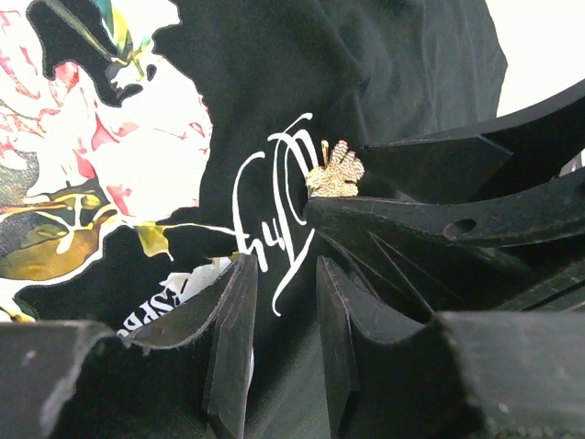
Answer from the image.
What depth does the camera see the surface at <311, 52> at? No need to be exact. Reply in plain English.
The z-distance from the camera to the surface at <311, 52> is 16 cm.
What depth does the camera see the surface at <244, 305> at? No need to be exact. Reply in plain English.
The z-distance from the camera to the surface at <244, 305> is 11 cm.
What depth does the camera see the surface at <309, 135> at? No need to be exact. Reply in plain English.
The z-distance from the camera to the surface at <309, 135> is 17 cm.
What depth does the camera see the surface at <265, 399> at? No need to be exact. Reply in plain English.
The z-distance from the camera to the surface at <265, 399> is 15 cm.
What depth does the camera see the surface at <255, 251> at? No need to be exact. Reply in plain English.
The z-distance from the camera to the surface at <255, 251> is 15 cm.
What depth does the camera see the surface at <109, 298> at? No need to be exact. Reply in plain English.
The z-distance from the camera to the surface at <109, 298> is 11 cm.
